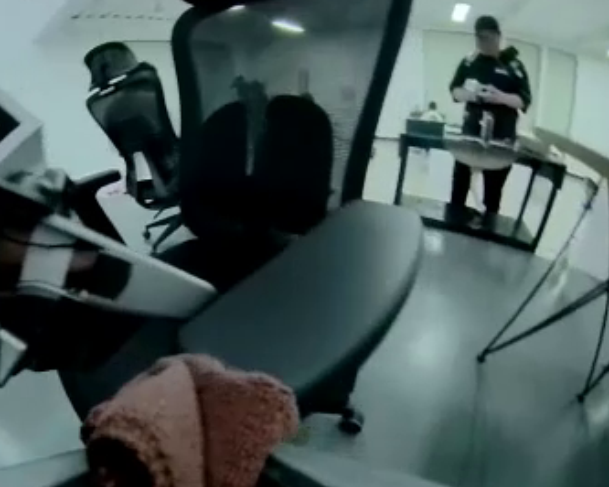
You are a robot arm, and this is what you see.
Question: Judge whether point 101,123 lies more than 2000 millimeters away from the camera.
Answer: No

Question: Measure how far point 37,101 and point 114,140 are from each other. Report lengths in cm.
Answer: 270 centimeters

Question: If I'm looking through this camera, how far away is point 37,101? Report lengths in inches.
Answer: 90 inches

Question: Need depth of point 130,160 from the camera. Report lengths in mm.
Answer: 1275 millimeters

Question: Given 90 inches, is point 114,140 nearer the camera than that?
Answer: Yes

